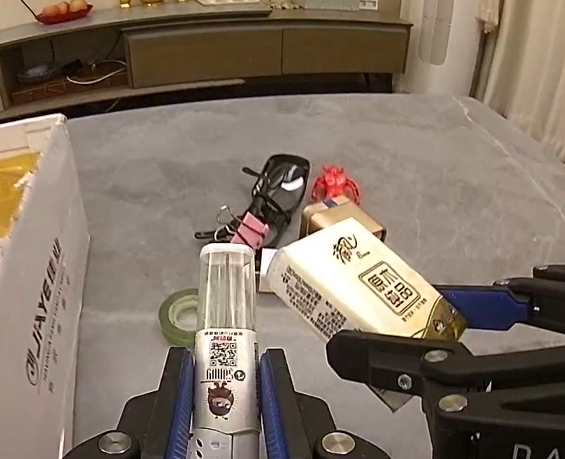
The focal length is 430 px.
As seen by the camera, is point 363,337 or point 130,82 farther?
point 130,82

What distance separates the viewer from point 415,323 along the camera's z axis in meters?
0.16

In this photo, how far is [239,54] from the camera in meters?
1.50

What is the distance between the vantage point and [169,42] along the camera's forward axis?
1389 mm

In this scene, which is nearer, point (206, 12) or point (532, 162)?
point (532, 162)

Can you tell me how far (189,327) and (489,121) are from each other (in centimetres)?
63.1

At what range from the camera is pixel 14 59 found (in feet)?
4.51

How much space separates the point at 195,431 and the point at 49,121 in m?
0.28

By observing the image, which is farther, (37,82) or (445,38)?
(445,38)

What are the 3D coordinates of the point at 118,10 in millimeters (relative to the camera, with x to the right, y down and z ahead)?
(-629, -893, 1475)

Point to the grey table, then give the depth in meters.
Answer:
(468, 168), 0.522 meters

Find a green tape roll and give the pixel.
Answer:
(179, 316)

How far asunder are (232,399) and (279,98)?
599 mm

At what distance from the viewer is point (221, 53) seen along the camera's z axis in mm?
1479

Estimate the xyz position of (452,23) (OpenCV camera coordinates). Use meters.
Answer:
(0.767, -0.893, 1.618)

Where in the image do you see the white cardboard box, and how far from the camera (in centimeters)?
(43,335), 19.4 centimeters

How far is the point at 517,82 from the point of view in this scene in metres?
1.74

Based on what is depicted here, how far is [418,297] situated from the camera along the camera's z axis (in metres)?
0.17

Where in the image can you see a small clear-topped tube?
(225, 335)

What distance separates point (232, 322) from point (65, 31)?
1533mm

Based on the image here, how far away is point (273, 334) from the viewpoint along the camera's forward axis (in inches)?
11.65
